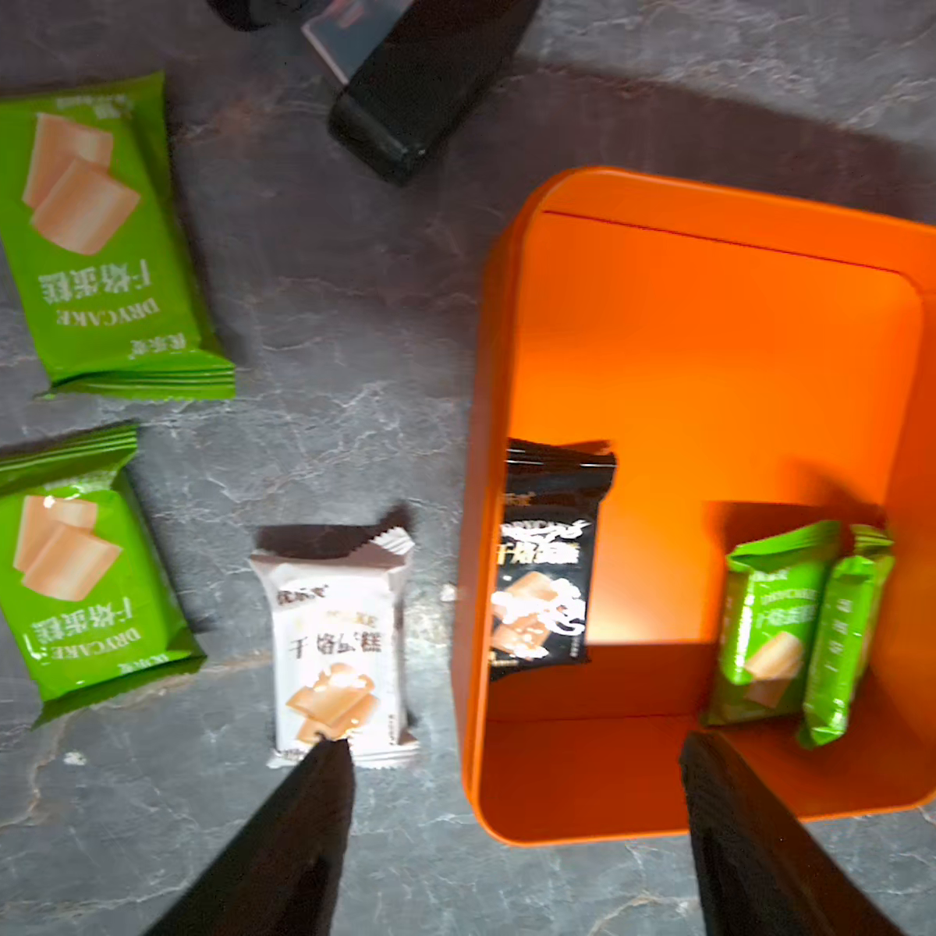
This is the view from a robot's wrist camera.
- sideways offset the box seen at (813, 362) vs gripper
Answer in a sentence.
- Relative to the jaws, the side-to-side position of the box seen at (813, 362) is 11.8 cm right.
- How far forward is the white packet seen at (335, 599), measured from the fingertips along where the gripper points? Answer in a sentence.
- Looking down the gripper's axis, the fingertips are behind the white packet seen at (335, 599) by 7.9 cm.
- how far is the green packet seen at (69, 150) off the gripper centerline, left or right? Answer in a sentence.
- Seen from the wrist camera, the green packet seen at (69, 150) is offset from the fingertips by 12.0 cm left.
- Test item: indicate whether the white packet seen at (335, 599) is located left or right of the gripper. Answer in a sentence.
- The lateral correction needed for the white packet seen at (335, 599) is to the left.
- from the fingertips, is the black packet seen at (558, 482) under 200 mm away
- Yep.
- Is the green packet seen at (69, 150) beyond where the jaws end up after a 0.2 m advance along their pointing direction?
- Nope.
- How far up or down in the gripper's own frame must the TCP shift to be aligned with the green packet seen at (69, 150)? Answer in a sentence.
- The up/down offset of the green packet seen at (69, 150) from the tool axis, in the gripper's own frame, is 9.5 cm up.
